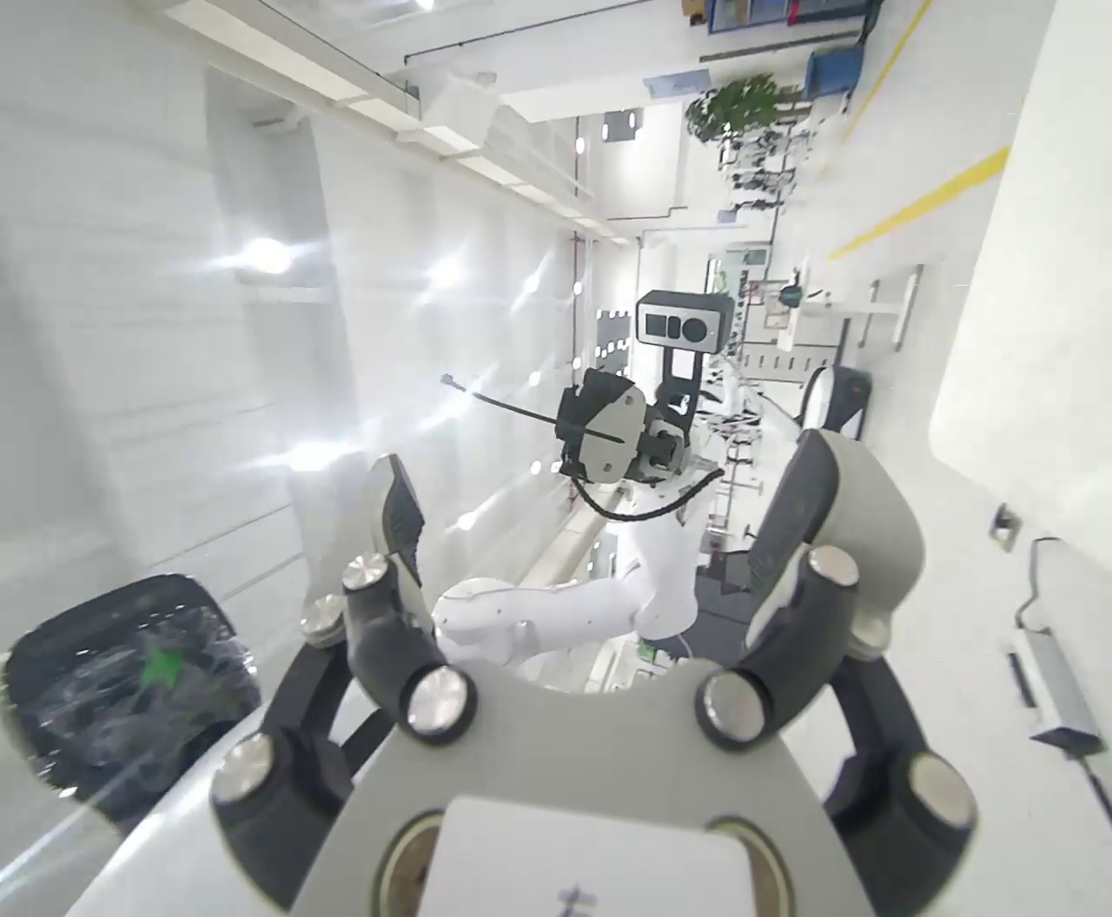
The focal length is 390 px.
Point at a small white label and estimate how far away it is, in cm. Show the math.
Position in the image: (504, 858)
Opposite edges: (434, 857), (747, 857)
Size in pixels = 747 − 434 = 313 px
Real size ≈ 3.6 cm
Depth = focal length × real size / size in pixels = 390 × 3.6 / 313 = 4.5 cm
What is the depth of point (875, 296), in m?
2.711
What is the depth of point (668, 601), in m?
0.573
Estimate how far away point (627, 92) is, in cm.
448.9
